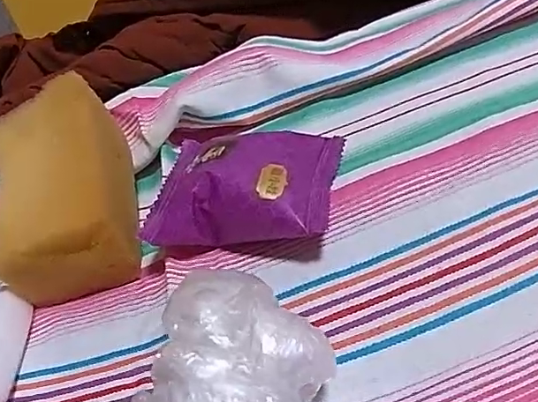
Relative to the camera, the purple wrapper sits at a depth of 16.8 cm.
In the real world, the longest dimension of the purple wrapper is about 6.0 cm.
